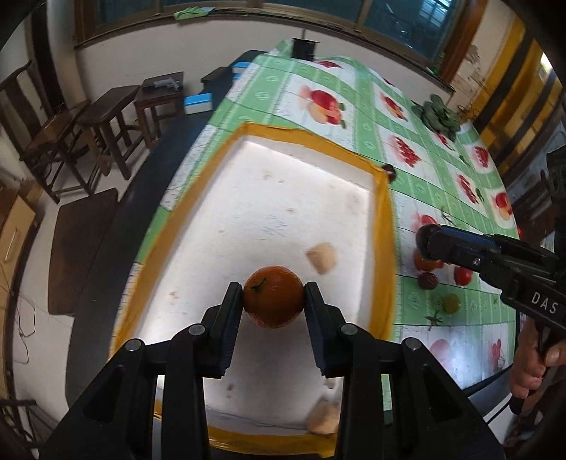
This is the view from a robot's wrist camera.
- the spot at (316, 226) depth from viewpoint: 227 mm.
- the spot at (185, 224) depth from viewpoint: 191 mm.
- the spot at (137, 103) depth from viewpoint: 801 mm.
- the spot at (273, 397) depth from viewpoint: 142 mm.
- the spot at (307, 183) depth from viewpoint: 253 mm.
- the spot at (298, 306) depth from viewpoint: 114 mm.
